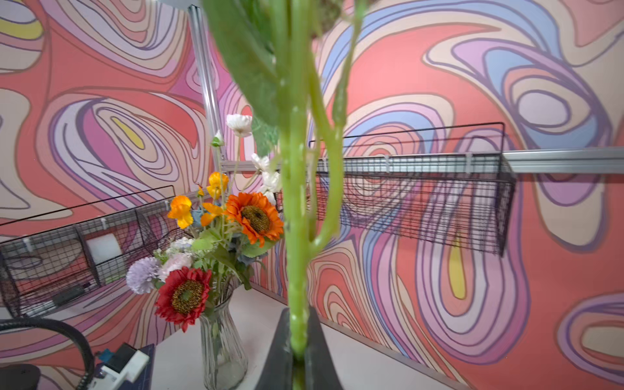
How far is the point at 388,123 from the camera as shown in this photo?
479 mm

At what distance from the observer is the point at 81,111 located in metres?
0.546

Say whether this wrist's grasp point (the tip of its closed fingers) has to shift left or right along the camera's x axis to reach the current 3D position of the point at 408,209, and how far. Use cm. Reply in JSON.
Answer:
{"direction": "right", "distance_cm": 24.5}

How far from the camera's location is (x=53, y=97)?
508mm

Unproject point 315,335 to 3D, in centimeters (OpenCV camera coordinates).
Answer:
(0.5, 4.5, 7.4)

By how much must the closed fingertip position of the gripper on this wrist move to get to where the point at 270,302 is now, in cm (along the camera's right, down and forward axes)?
(-10.3, 31.0, 68.1)

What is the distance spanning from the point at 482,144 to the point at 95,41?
91.1 cm

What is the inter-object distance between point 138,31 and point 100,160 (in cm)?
36.4

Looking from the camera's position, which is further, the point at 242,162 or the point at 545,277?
the point at 242,162

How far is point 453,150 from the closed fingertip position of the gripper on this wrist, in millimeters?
454

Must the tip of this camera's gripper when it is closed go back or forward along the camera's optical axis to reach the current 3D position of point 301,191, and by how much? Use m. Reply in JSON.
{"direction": "back", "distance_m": 0.040}

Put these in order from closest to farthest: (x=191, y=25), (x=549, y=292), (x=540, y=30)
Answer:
(x=540, y=30) < (x=549, y=292) < (x=191, y=25)

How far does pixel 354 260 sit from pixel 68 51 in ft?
2.840

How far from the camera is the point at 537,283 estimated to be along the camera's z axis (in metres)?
0.379

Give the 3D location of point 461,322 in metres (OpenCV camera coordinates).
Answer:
(0.346, 0.255, 0.463)

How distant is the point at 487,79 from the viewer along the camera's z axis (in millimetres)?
368

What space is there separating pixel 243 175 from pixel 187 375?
562 millimetres

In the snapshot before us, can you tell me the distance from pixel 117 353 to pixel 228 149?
62.5 cm

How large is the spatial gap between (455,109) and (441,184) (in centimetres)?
13.2

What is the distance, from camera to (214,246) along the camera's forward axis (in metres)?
0.378

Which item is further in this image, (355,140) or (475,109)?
(355,140)

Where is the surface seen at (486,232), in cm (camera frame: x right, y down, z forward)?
(35.2, 6.8, 41.0)

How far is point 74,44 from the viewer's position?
53.0 cm

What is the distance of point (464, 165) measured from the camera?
1.224ft

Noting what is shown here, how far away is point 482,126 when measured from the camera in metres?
0.382

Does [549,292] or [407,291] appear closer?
[549,292]

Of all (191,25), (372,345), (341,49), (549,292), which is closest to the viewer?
(549,292)
